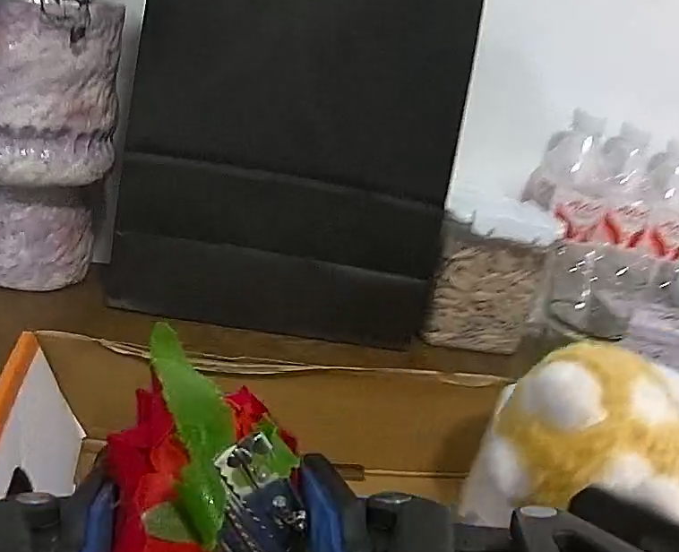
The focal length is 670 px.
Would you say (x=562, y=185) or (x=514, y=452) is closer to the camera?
(x=514, y=452)

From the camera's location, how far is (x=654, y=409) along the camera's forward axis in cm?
18.0

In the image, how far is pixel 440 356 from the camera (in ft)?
1.903

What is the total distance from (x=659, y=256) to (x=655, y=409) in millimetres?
539

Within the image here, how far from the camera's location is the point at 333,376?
0.363 meters

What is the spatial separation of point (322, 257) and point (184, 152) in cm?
13.7

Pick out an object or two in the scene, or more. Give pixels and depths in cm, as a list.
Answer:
- black paper bag (294, 116): 50.7 cm
- red artificial flower (173, 511): 12.1 cm
- open cardboard box (312, 399): 36.5 cm
- plush toy (616, 430): 17.7 cm

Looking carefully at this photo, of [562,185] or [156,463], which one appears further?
[562,185]

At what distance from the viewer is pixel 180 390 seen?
0.135 meters

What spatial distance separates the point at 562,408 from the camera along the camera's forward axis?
187 mm

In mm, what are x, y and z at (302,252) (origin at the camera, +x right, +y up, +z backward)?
(-30, 19, -539)

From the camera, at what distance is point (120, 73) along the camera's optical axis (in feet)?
1.786

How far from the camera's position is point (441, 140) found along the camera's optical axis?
0.518 meters

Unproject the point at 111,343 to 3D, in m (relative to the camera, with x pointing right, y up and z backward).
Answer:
(-0.117, -0.035, -0.330)

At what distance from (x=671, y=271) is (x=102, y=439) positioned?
59.6 centimetres

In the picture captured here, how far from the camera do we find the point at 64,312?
504 millimetres

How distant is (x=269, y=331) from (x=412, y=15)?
0.918ft

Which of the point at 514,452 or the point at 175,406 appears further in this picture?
the point at 514,452
